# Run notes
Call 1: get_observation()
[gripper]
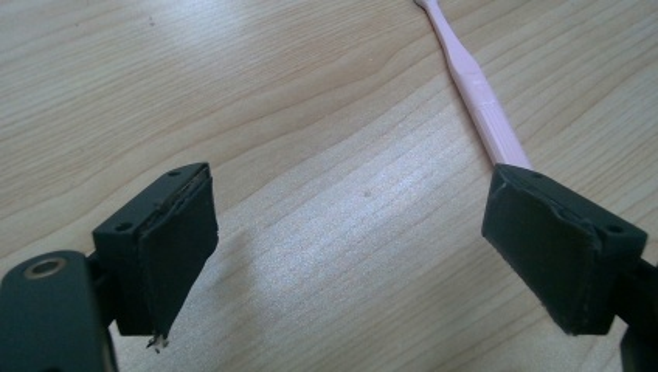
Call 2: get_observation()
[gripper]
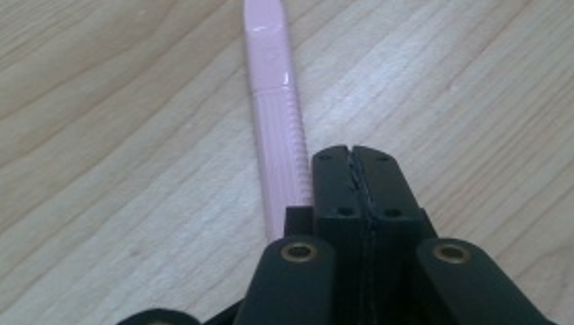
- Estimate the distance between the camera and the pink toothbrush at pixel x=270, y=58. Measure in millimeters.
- 132 millimetres
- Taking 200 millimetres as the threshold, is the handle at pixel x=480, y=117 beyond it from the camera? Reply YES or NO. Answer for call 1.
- NO
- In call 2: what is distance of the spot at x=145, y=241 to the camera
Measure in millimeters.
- 114 millimetres
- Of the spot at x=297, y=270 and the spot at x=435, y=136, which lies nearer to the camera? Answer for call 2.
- the spot at x=297, y=270
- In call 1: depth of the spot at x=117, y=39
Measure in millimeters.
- 163 millimetres
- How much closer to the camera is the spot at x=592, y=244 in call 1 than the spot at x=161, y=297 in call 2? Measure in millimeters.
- 45 millimetres
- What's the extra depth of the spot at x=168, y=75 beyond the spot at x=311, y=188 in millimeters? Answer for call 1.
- 23 millimetres
